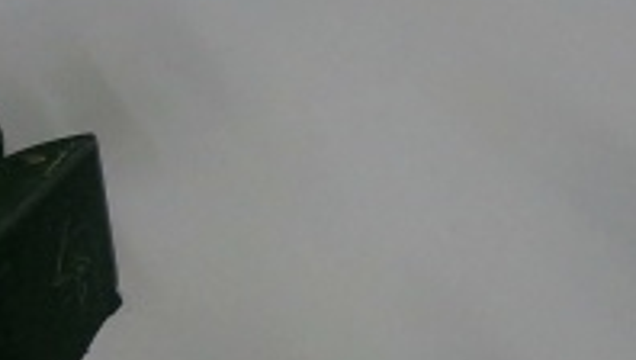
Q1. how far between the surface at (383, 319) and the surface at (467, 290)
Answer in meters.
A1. Approx. 0.031m.

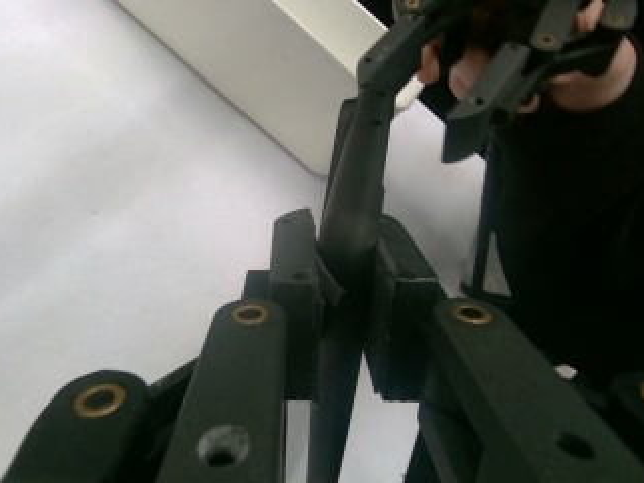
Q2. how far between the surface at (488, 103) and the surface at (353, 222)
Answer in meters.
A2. Approx. 0.078m.

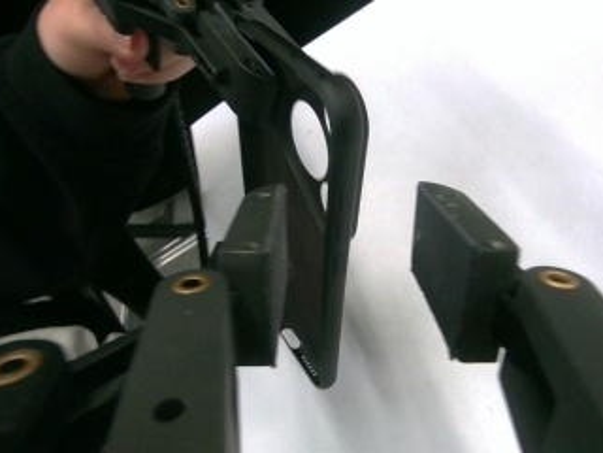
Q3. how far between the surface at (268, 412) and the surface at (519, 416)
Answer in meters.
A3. Approx. 0.223m.

